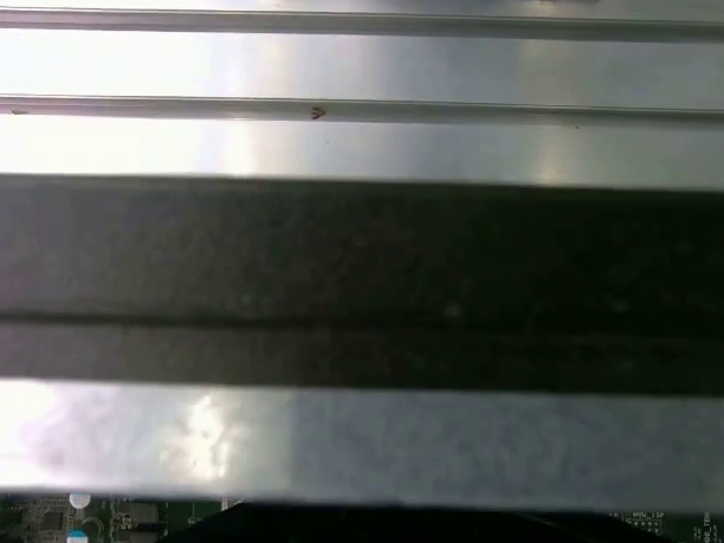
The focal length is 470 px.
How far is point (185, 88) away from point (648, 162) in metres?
0.207

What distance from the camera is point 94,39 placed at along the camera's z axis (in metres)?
0.208

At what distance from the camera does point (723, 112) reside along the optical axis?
0.201 m

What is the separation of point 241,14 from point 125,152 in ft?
0.263

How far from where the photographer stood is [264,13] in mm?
209

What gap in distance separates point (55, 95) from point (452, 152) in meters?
0.178

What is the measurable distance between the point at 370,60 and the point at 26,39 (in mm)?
154

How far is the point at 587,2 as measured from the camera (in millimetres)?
207

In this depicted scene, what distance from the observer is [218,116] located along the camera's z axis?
209mm

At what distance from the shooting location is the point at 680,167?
20.3cm

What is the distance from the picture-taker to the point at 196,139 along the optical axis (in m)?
0.208

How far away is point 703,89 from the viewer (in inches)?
8.03

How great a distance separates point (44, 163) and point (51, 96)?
30mm

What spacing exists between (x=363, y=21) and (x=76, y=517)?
232mm

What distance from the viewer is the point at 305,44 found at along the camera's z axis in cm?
20.8

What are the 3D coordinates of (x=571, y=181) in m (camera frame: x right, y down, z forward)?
(0.092, -0.039, 0.204)

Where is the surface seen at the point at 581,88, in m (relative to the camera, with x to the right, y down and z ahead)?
(0.097, -0.081, 0.206)

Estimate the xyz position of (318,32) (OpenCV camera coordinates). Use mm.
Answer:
(-19, -106, 208)
